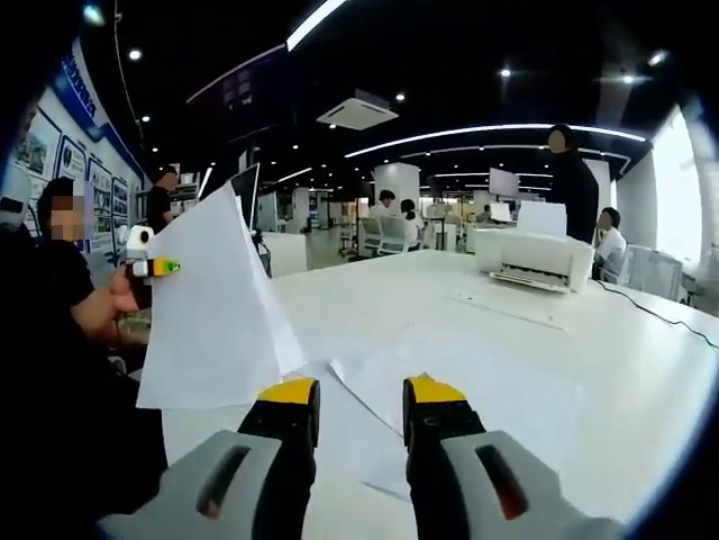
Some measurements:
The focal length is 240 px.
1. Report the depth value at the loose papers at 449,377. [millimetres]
252 mm.
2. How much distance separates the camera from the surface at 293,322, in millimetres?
413 mm.
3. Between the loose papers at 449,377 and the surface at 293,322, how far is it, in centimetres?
28.3 cm.
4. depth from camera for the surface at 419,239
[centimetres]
338.8 cm.
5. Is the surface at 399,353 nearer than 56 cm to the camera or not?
Yes.
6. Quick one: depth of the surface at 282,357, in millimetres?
255 mm.
